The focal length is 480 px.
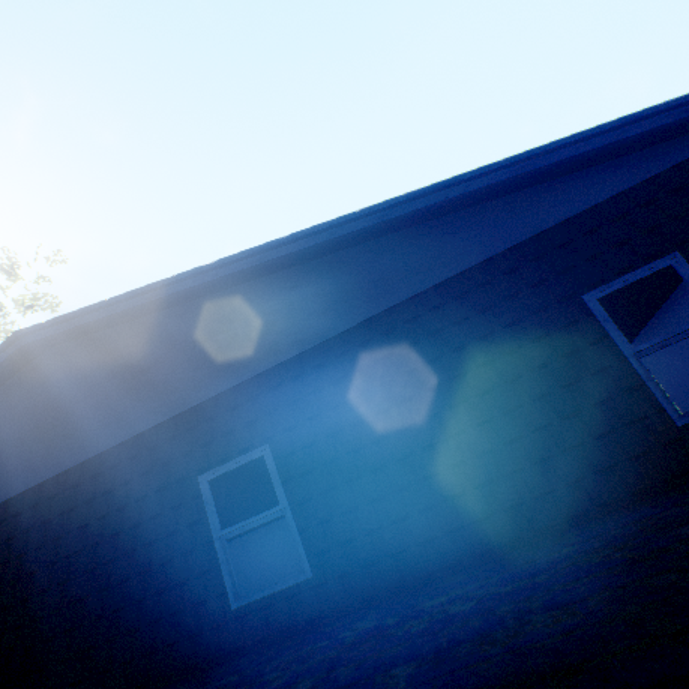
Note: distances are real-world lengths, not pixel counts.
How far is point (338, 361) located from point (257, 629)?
3.20m

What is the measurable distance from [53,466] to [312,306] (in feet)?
14.6

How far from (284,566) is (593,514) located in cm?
1229

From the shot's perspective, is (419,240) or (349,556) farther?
(419,240)

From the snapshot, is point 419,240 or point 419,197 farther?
point 419,240

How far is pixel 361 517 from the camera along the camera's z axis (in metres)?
5.34

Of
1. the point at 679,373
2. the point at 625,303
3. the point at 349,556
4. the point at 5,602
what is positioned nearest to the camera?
the point at 349,556

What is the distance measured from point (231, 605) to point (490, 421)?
357cm

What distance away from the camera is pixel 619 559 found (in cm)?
372

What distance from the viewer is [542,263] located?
5833mm

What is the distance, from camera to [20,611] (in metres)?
5.94

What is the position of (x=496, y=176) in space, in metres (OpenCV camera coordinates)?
(1.72, -1.93, 5.78)

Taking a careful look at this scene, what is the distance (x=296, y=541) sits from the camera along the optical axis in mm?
5403

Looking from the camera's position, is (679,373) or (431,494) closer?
(431,494)

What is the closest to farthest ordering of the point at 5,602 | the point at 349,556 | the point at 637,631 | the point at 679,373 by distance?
the point at 637,631 < the point at 349,556 < the point at 5,602 < the point at 679,373

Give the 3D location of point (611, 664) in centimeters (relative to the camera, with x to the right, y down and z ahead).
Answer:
(132, 160, 251)

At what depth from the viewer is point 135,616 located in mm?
5559

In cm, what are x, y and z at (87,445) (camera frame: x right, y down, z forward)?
(-370, 145, 656)

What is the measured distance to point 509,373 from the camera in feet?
18.0

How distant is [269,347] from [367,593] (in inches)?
124

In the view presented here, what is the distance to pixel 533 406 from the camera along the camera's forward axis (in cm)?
532

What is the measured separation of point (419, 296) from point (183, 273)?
10.3 feet

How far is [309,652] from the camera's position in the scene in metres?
4.41
